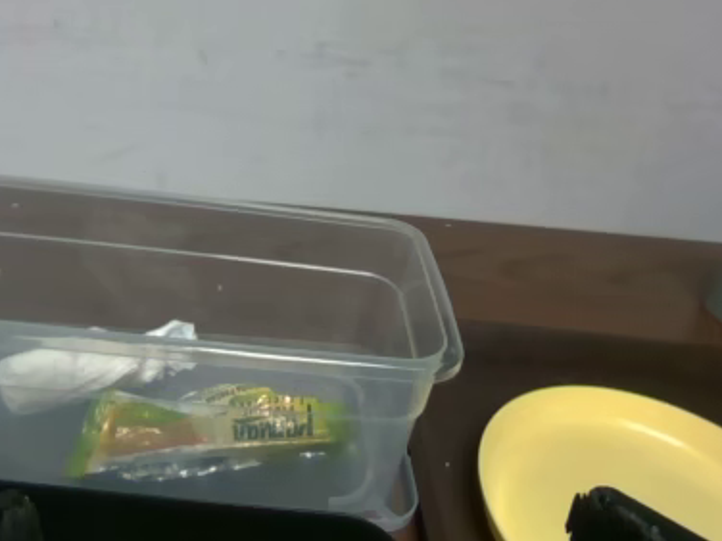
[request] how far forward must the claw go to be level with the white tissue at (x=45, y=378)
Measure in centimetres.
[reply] The white tissue at (x=45, y=378): 13.9 cm.
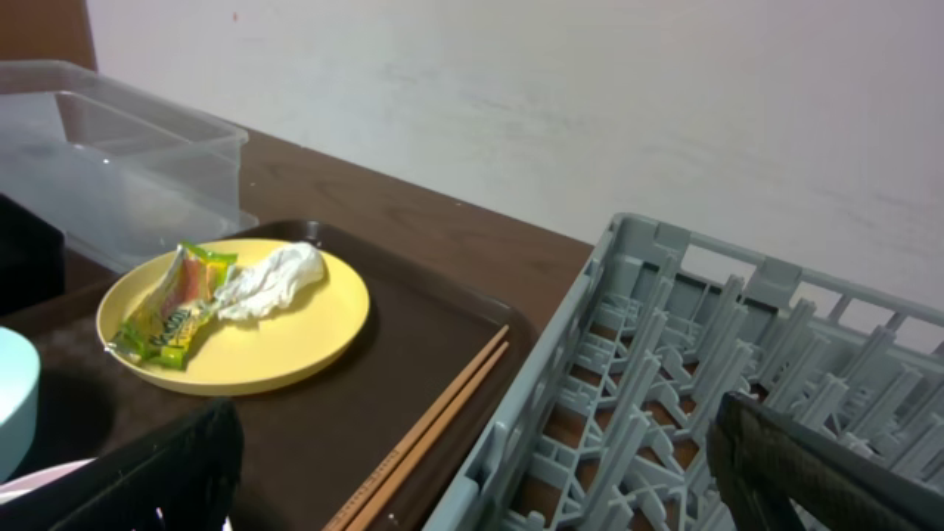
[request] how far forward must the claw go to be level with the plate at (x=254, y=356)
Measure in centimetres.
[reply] The plate at (x=254, y=356): 20.3 cm.
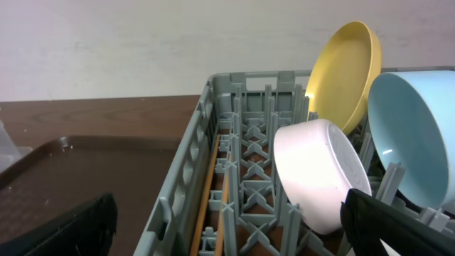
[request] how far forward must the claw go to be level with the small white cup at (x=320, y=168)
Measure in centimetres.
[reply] The small white cup at (x=320, y=168): 9.4 cm.
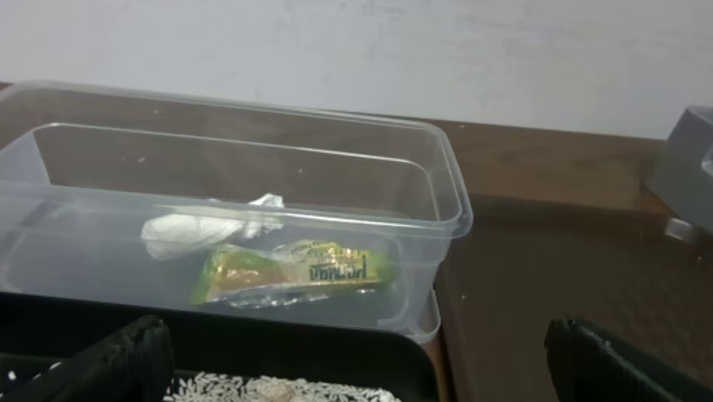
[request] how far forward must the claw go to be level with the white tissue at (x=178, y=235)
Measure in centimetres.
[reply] The white tissue at (x=178, y=235): 14.1 cm.
